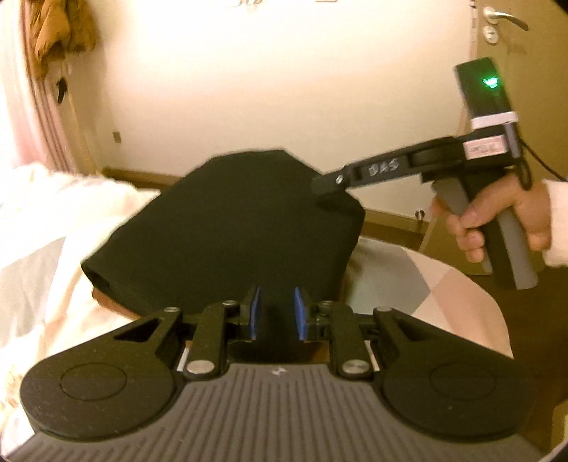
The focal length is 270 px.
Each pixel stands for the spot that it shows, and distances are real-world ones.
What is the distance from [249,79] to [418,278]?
104.9 cm

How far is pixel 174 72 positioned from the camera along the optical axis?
1069mm

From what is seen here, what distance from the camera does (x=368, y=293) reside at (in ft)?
0.840

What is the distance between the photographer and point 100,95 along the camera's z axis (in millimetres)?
1268

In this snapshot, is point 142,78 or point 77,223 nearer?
point 77,223

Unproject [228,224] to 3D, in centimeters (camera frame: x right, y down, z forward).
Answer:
(-4.7, -0.3, 24.3)

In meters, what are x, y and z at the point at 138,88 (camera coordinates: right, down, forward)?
(-0.786, -0.775, 1.177)

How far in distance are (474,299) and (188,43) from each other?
1334 mm

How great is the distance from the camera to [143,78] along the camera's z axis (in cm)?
112.4

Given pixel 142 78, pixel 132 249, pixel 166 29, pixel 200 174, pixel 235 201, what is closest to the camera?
pixel 132 249

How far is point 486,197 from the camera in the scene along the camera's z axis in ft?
0.425

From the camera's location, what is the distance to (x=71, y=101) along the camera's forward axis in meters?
1.098

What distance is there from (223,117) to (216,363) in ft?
4.118

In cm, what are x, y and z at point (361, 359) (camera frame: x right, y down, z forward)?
(2.2, 3.5, 6.2)

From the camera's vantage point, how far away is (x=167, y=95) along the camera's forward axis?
116.3cm

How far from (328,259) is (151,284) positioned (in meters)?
0.149

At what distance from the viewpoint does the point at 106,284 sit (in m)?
0.210

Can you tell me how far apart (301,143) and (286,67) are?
1.123 ft

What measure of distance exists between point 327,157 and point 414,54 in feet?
1.935

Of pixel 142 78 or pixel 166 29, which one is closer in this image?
pixel 166 29

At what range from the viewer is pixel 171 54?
3.296ft

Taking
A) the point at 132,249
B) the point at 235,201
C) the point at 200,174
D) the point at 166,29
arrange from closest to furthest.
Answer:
the point at 132,249 < the point at 235,201 < the point at 200,174 < the point at 166,29

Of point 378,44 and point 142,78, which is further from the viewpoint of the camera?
point 142,78
